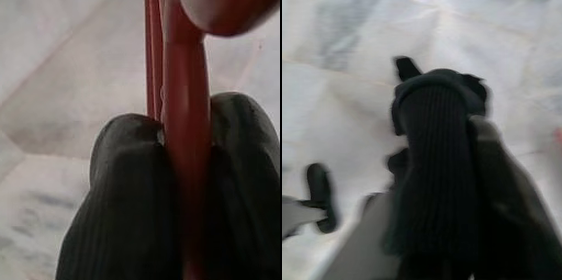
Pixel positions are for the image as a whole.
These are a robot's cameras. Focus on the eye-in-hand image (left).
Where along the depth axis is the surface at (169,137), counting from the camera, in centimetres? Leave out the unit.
7.6

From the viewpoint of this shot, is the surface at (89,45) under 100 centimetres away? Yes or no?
Yes.

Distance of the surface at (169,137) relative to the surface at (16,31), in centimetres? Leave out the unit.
62.0

